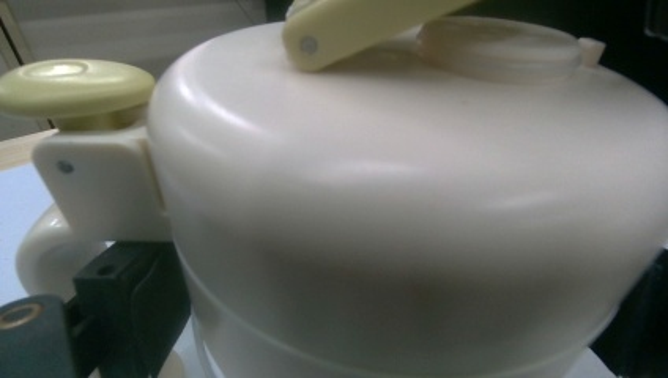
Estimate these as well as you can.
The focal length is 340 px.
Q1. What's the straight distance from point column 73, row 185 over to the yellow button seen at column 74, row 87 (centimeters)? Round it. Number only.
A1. 2

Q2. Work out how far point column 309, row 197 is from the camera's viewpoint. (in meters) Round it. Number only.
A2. 0.04

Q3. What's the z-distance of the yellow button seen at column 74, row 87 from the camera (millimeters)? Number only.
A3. 58

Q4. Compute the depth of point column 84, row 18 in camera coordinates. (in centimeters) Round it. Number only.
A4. 106

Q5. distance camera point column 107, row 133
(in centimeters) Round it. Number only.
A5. 6

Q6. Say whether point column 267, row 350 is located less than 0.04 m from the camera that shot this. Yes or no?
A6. no

